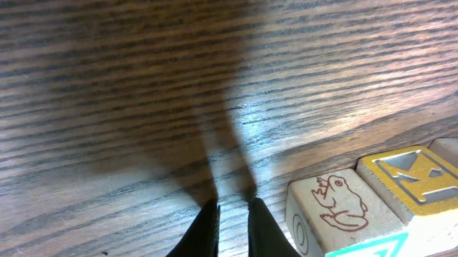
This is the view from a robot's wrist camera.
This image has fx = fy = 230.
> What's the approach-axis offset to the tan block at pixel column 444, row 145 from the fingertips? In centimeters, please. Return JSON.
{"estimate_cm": 1.3}
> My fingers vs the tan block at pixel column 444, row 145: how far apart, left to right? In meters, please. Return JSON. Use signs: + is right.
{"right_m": 0.091}
